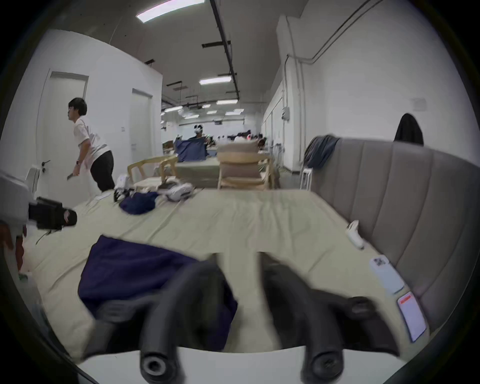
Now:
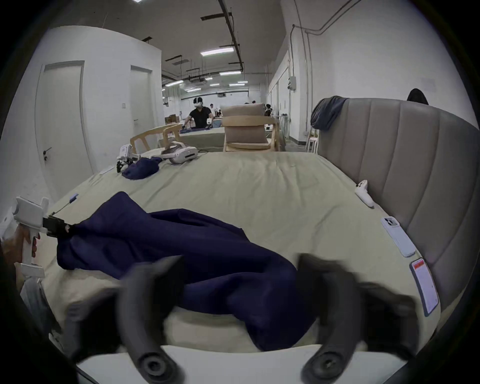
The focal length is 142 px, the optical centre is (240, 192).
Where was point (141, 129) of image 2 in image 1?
[138, 155]
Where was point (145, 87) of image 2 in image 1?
[144, 112]
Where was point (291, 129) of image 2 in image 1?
[285, 158]
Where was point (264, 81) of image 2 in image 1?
[259, 110]
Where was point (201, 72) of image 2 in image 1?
[199, 100]
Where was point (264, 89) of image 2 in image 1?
[259, 118]
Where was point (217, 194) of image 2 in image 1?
[212, 242]
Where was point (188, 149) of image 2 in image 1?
[184, 187]
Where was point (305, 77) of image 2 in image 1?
[299, 107]
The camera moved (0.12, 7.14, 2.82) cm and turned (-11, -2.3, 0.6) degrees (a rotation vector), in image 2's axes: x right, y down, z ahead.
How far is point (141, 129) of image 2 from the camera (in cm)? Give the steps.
In image 1: (138, 155)
Lens distortion: too large to triangulate
Depth by eye ≈ 242.4 cm
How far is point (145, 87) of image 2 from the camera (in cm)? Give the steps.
In image 1: (144, 112)
Lens distortion: too large to triangulate
Depth by eye ≈ 219.6 cm
